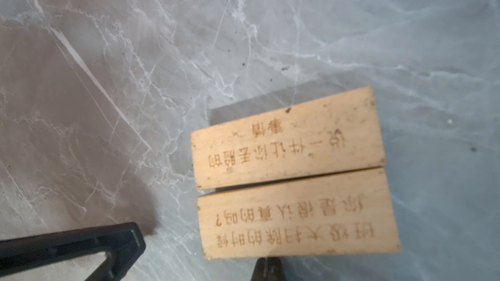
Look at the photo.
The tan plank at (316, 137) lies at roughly 79 millimeters from the camera.
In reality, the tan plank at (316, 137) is 24 millimeters wide.
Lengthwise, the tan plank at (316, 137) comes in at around 74 millimeters.
